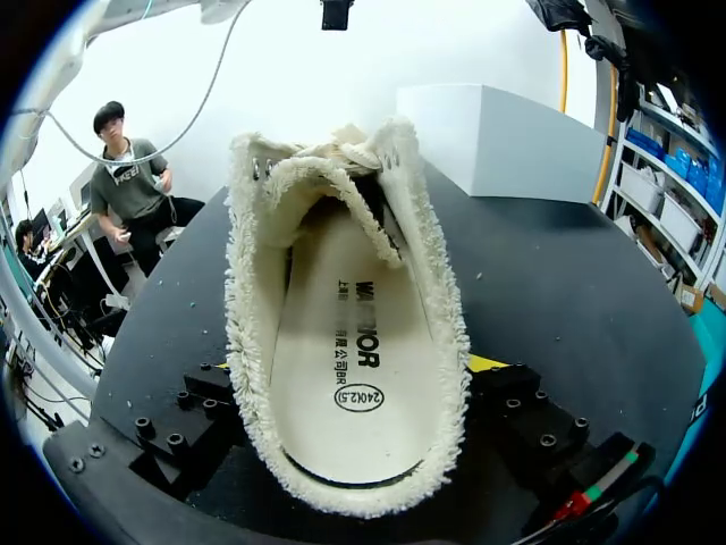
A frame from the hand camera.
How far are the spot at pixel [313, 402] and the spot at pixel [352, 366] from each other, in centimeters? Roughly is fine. 2
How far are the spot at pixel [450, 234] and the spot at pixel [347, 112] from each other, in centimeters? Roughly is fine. 131
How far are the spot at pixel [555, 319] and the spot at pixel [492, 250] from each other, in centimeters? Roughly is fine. 8
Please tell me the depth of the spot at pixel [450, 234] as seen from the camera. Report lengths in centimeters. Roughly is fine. 20
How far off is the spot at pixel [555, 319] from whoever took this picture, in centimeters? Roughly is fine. 12
